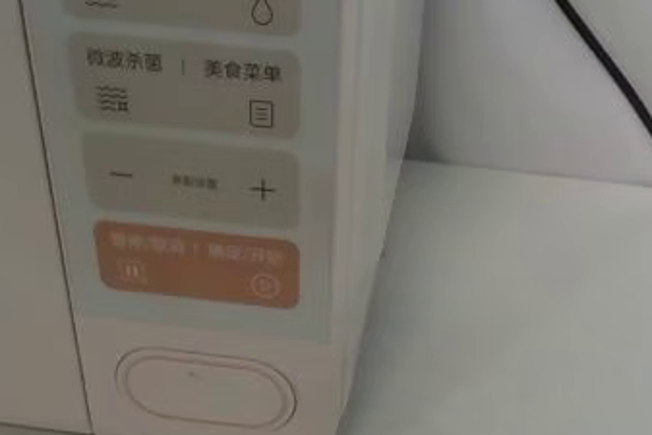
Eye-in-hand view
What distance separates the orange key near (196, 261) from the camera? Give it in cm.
Estimated at 21.5 cm.
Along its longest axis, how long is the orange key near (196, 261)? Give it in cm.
It's about 5.8 cm long.
